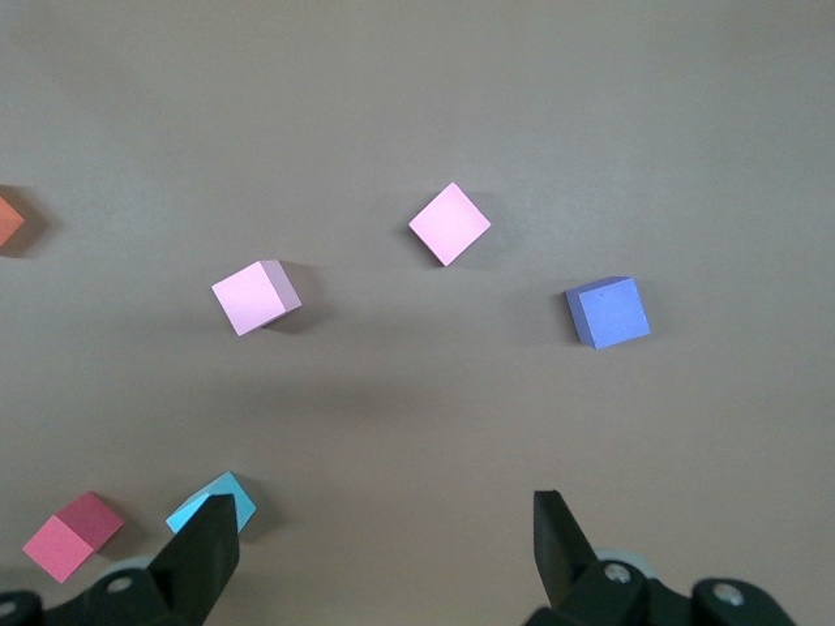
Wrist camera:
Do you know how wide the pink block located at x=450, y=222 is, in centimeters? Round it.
6cm.
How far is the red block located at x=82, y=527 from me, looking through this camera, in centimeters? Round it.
58cm.
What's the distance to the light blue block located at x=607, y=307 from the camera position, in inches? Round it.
20in.
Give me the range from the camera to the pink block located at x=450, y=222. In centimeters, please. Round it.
51cm.
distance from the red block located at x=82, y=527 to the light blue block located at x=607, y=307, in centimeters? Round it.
63cm.
